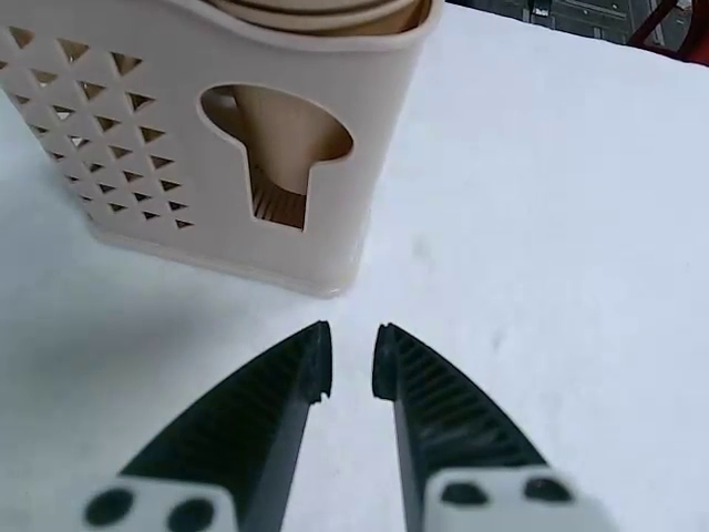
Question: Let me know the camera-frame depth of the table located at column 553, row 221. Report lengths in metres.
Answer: 0.306 m.

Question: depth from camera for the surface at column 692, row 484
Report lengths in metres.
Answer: 0.244 m.

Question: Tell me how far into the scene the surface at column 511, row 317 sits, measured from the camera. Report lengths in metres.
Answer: 0.272 m.

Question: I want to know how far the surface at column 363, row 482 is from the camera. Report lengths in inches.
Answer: 8.8 in.

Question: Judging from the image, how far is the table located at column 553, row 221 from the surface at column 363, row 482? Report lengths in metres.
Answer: 0.188 m.

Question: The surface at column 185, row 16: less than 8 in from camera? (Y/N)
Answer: Y.

